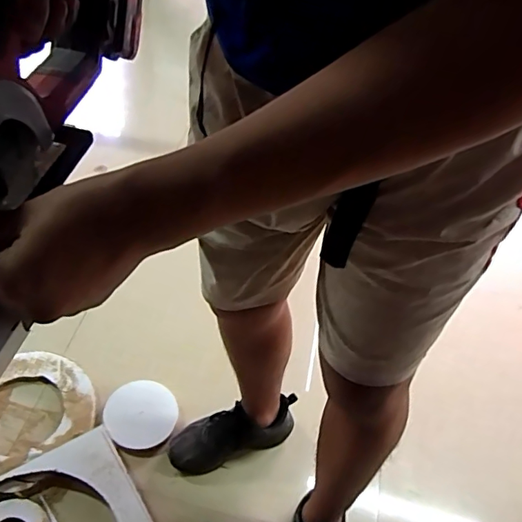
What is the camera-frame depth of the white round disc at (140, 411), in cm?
110.4
